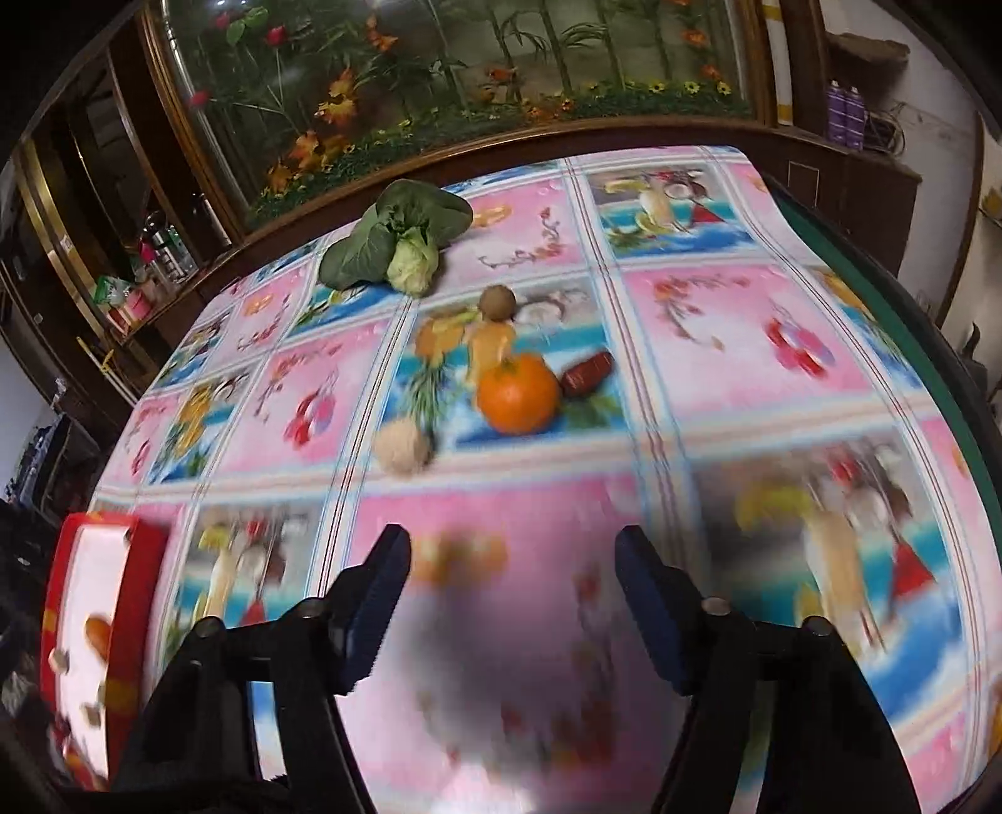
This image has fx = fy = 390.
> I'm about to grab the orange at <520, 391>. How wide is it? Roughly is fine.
3 centimetres
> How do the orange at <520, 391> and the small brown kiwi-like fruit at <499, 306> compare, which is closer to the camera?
the orange
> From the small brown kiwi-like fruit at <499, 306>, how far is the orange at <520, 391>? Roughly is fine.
9 centimetres
